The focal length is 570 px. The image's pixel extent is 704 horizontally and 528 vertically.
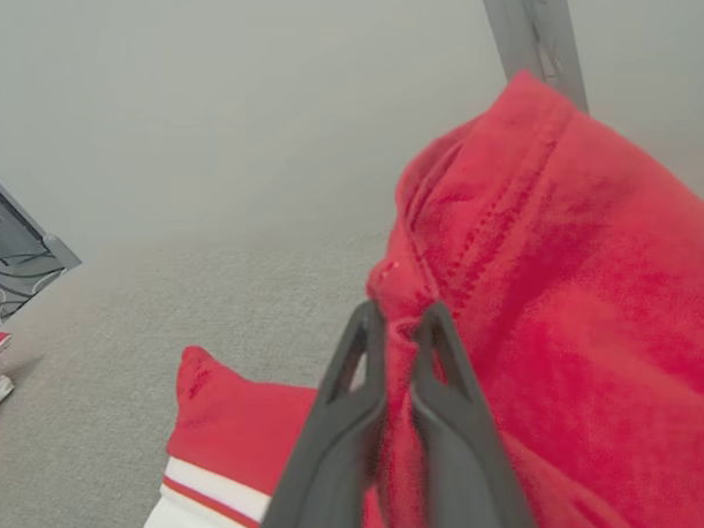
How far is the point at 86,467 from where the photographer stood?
1.006 feet

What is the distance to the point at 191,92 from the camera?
0.755 m

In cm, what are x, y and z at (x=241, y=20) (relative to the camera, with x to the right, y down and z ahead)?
(-12.5, -27.6, 65.2)

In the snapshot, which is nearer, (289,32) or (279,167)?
(289,32)

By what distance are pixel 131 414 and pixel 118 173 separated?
691 mm

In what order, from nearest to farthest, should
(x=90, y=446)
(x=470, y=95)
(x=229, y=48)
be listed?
(x=90, y=446), (x=470, y=95), (x=229, y=48)

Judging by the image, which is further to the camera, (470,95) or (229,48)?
(229,48)

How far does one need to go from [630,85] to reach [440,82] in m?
0.190

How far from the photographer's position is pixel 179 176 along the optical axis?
87.8 centimetres

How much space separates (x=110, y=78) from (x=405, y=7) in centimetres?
44.7

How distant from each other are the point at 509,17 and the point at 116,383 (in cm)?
46.2

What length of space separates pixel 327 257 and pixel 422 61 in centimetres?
32.5

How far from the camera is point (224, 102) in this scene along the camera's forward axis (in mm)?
743

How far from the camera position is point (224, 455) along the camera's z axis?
23.1cm

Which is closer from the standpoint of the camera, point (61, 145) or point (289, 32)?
point (289, 32)

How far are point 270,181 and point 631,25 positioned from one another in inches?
19.33

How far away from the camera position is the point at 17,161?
3.352 feet

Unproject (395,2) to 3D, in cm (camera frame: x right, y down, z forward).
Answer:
(4.4, -26.2, 56.7)

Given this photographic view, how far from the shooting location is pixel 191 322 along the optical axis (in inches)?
14.61

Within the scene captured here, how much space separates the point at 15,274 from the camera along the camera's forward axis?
5.003 ft

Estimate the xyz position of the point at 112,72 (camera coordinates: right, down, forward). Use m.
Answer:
(-0.322, -0.258, 0.786)

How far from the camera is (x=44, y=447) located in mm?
335

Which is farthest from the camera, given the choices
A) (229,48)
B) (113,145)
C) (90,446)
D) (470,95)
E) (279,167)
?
(113,145)
